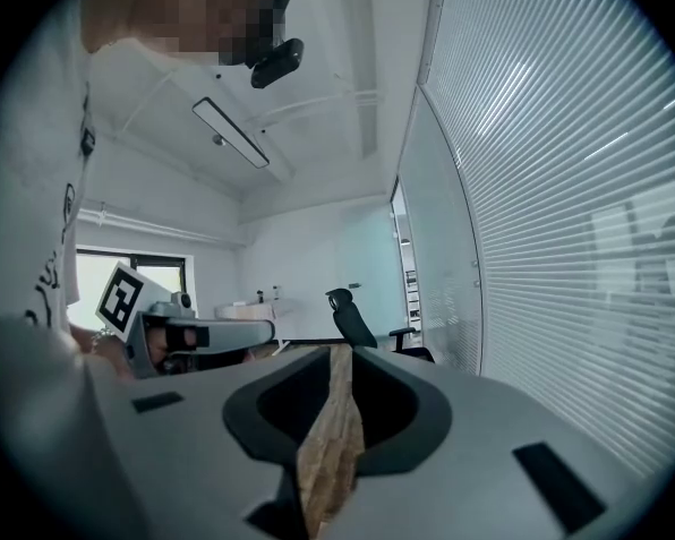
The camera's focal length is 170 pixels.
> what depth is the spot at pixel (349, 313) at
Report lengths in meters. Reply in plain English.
I'd estimate 1.40 metres.
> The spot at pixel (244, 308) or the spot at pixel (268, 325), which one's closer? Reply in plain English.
That would be the spot at pixel (268, 325).
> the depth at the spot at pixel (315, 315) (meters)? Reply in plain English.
It's about 3.04 metres away.
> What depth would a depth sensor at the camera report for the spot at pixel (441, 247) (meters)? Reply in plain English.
Roughly 1.11 metres from the viewpoint.
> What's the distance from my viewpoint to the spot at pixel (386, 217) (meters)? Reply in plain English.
Roughly 2.86 metres from the viewpoint.
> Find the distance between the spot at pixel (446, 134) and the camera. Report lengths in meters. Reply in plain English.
Estimated at 0.69 metres.
